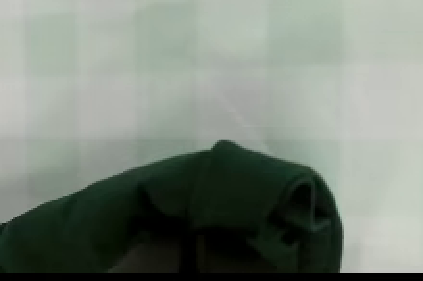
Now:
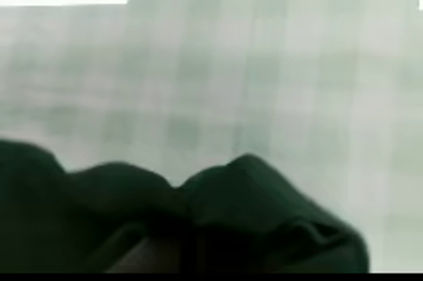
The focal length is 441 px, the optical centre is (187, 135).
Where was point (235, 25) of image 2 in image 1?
out of view
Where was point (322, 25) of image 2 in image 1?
out of view
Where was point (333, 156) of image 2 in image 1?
[315, 76]
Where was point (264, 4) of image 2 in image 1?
out of view
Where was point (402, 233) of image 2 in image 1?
out of view
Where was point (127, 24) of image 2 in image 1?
out of view
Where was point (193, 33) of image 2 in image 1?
out of view
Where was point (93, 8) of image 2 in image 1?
out of view
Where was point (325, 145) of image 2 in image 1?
[299, 56]
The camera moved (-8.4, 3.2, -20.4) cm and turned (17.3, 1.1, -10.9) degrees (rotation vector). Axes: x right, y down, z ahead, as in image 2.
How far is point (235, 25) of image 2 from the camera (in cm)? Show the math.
Same point in image 1: out of view, so can't triangulate
Depth ≈ 50.0 cm
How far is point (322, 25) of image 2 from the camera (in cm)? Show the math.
Same point in image 1: out of view, so can't triangulate
Depth ≈ 47.1 cm
